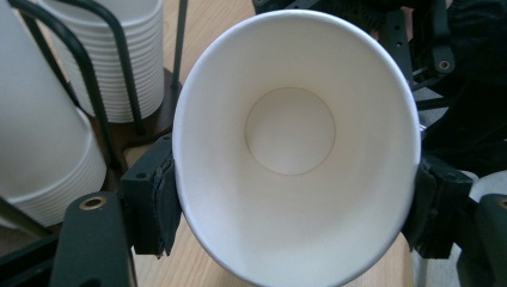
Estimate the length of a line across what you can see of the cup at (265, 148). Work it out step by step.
Physical size ≈ 7.5 cm
Endpoints: (173, 148), (419, 148)
Size in pixels = 419 - 173 = 246 px
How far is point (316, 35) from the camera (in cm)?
8.2
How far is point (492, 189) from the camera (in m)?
0.281
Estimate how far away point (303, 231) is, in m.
0.096
